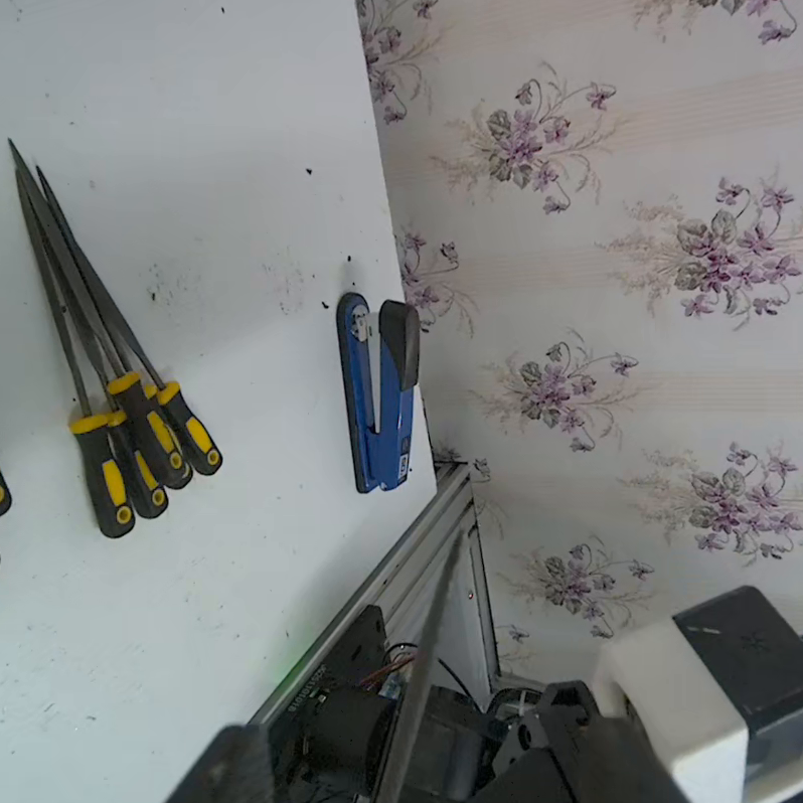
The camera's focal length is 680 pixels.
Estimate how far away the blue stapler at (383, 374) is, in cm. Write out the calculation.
Actual size ≈ 13.5 cm
Edges: (376, 315), (398, 485)
Apparent size = √((398 - 376)² + (485 - 315)²) = 171 px
Depth = focal length · actual size / apparent size = 680 · 13.5 / 171 = 53.7 cm
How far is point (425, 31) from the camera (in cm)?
64.4
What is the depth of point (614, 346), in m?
0.666
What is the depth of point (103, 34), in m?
0.364
